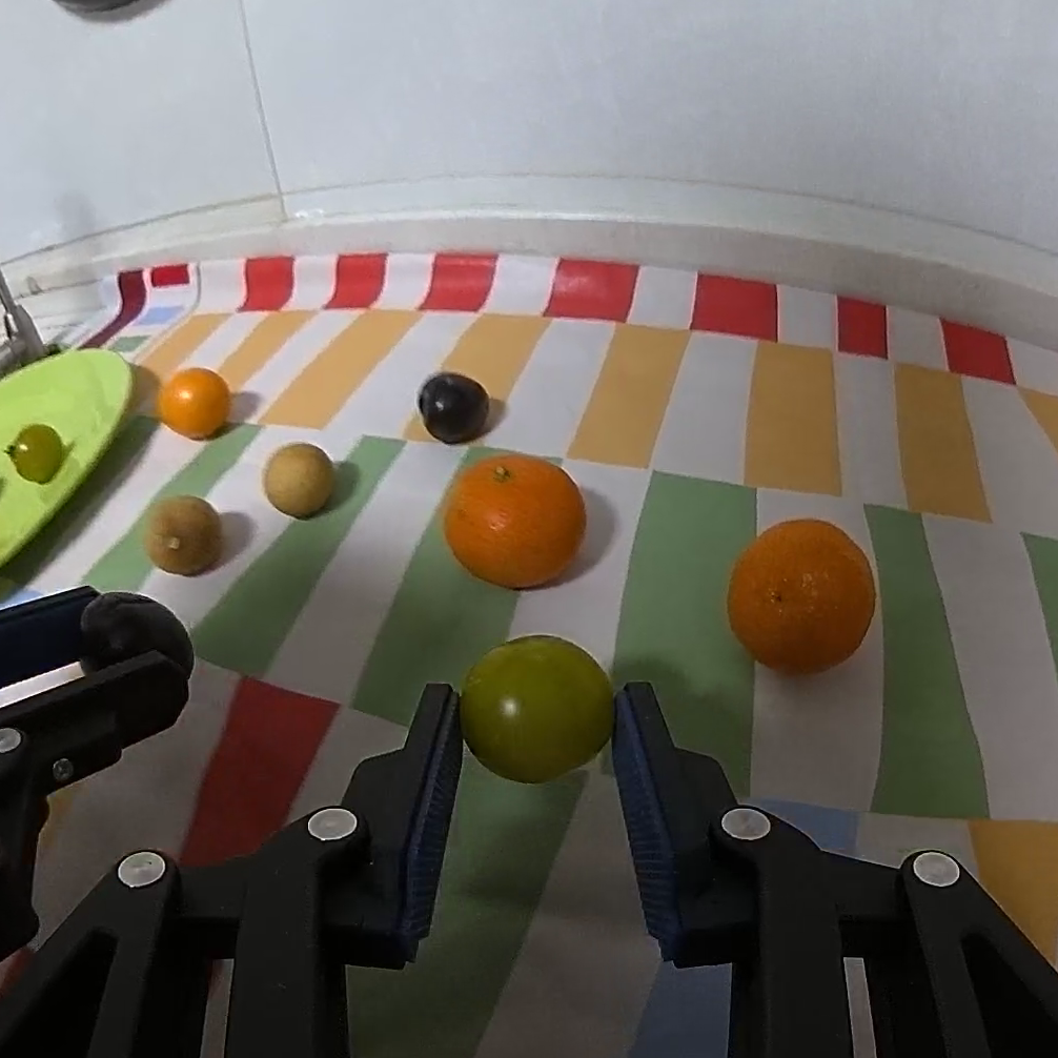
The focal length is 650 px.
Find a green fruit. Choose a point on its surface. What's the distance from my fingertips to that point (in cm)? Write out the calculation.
Where the fingertips would meet: at (542, 706), depth ≈ 12.9 cm
Green fruit: at (540, 724), depth ≈ 11.2 cm
Forward = object depth − fingertip depth = 11.2 − 12.9 = -1.7 cm
Right of the fingertips ≈ -0.1 cm
Down from the fingertips ≈ -0.2 cm
Distance = √(forward² + right² + down²) = √((-1.7)² + (-0.1)² + (-0.2)²) = 1.7 cm
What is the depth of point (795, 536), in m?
0.158
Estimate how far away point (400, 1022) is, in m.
0.110
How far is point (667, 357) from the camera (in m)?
0.285
